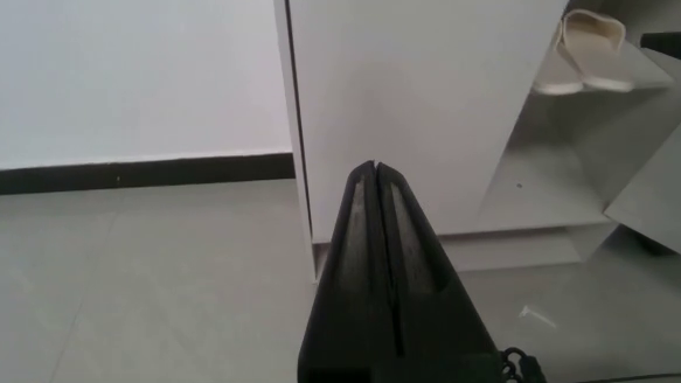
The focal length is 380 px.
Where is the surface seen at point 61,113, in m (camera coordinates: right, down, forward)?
(-0.433, -0.120, 0.585)

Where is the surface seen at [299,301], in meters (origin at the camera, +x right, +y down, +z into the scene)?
(-0.063, 0.167, 0.576)

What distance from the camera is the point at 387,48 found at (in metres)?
0.302

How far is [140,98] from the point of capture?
1.894 ft

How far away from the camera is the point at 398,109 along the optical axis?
0.346m

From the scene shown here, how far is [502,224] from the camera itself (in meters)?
0.516

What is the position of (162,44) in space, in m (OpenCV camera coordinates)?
(-0.246, -0.202, 0.522)

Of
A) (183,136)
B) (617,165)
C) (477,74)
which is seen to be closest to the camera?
(477,74)

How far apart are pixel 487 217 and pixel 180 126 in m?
0.494

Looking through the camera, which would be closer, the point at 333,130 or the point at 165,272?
the point at 333,130

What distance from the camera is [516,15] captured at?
0.955 feet

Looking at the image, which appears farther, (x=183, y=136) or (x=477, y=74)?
(x=183, y=136)

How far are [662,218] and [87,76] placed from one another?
0.800m

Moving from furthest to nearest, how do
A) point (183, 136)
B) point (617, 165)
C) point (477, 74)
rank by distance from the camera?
1. point (183, 136)
2. point (617, 165)
3. point (477, 74)

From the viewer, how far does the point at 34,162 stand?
0.643 meters

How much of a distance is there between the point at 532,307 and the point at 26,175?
2.844 ft

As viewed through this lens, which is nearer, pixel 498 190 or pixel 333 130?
pixel 333 130

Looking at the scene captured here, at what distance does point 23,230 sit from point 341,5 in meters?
0.682

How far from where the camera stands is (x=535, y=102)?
0.646 m

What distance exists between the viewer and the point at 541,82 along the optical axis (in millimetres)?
389

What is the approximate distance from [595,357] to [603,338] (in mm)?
37

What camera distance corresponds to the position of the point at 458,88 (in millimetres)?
336

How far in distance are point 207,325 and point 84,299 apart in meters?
0.197
